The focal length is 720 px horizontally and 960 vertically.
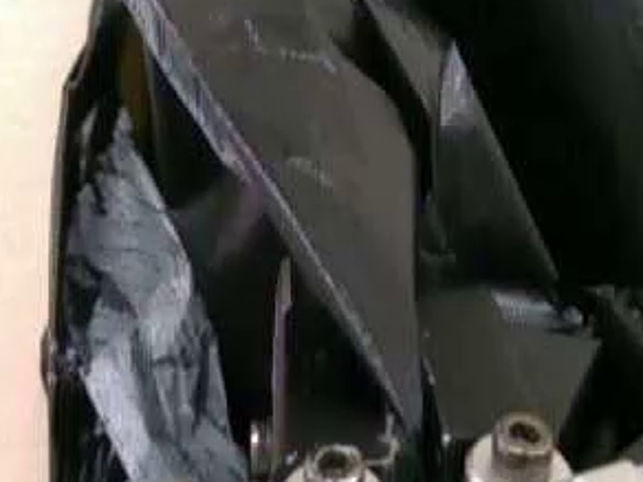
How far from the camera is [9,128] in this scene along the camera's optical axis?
9.88 inches

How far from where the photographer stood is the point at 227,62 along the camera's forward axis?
0.371 ft

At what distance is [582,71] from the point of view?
184mm

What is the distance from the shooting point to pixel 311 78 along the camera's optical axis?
0.381ft

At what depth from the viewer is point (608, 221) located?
0.636 ft

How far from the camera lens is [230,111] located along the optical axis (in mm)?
109

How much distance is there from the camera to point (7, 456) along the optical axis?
0.286m

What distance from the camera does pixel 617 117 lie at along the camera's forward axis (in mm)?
184

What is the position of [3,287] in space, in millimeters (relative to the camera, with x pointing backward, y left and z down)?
(-267, 122, 13)

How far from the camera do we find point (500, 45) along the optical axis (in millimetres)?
189
